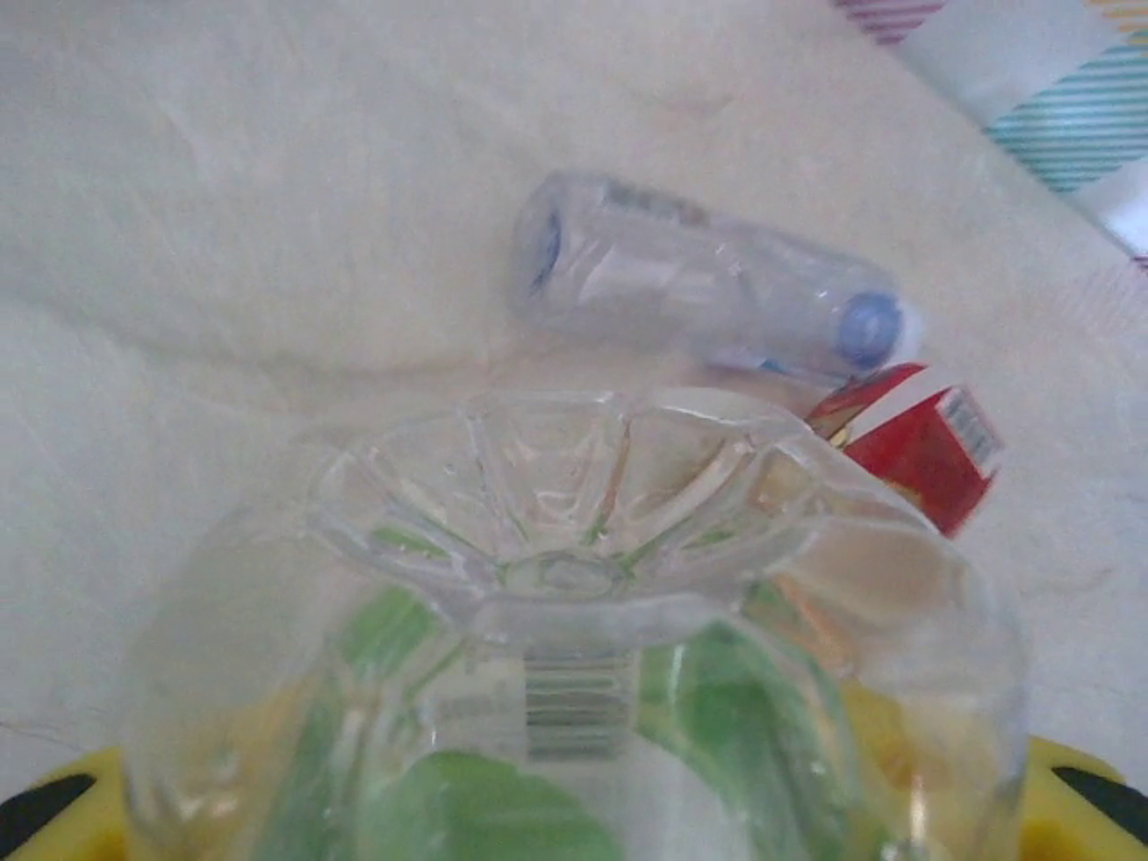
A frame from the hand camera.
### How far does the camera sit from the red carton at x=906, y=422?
10.4 inches

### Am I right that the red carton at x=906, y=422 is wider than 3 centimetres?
yes

